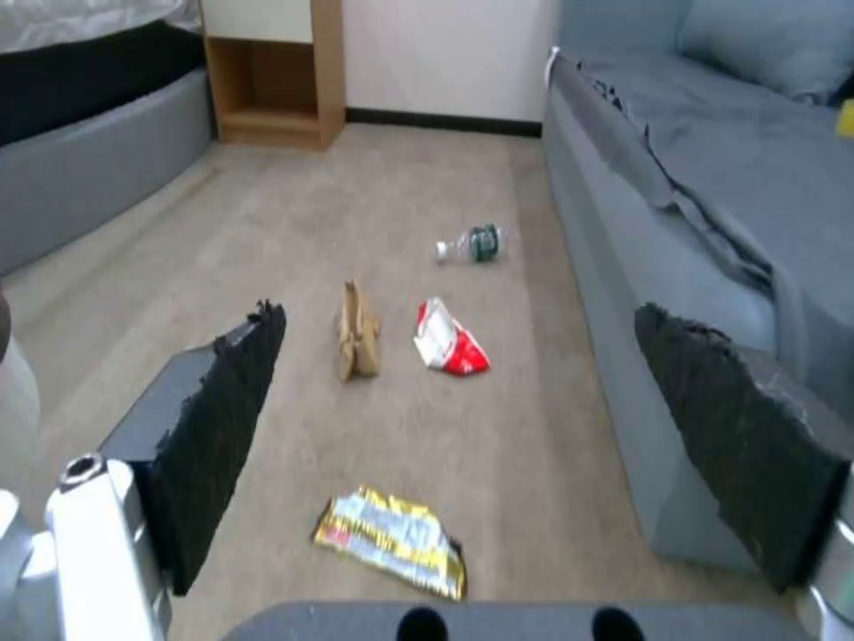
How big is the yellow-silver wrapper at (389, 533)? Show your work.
Physical size ≈ 19.0 cm
Edge pixels: (327, 507), (463, 564)
Size in pixels = √((463 − 327)² + (564 − 507)²) = 147 px
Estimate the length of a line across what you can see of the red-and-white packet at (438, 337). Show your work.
Physical size ≈ 14.5 cm
Edge pixels: (418, 314), (470, 374)
Size in pixels = √((470 − 418)² + (374 − 314)²) = 79 px
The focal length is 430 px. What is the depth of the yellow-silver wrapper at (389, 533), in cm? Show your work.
Depth = focal length × physical size ÷ size in pixels = 430 × 19.0 ÷ 147 = 55.6 cm
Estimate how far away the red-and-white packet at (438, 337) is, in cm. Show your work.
Depth = focal length × physical size ÷ size in pixels = 430 × 14.5 ÷ 79 = 78.9 cm
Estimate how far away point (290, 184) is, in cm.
135.2
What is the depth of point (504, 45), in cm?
167.1
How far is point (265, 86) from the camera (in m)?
1.785
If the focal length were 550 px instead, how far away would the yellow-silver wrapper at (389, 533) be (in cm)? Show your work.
Depth = focal length × physical size ÷ size in pixels = 550 × 19.0 ÷ 147 = 71.1 cm
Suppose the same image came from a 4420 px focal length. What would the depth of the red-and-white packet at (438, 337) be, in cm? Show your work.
Depth = focal length × physical size ÷ size in pixels = 4420 × 14.5 ÷ 79 = 811.3 cm
